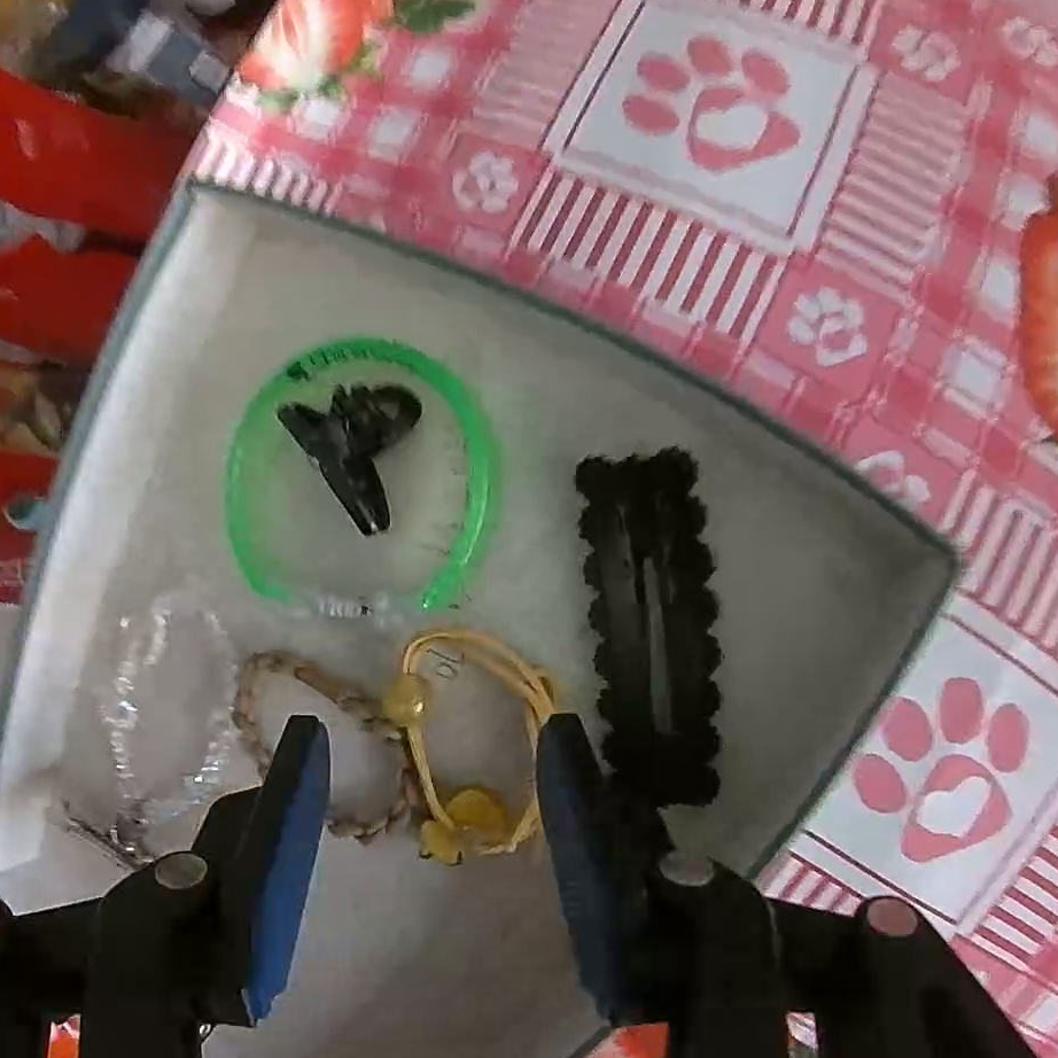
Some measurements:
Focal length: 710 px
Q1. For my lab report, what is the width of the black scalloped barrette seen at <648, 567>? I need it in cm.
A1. Something like 3 centimetres.

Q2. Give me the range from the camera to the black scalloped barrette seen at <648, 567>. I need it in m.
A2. Roughly 0.15 metres from the viewpoint.

